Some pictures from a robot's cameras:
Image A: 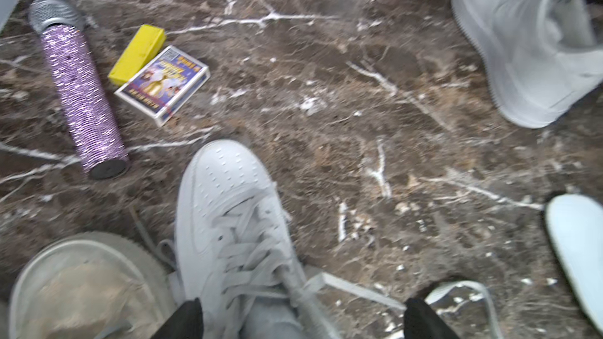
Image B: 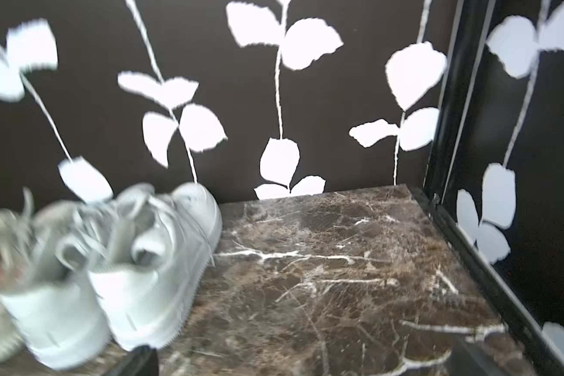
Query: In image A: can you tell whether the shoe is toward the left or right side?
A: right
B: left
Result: A
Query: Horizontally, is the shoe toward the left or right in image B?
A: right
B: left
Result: B
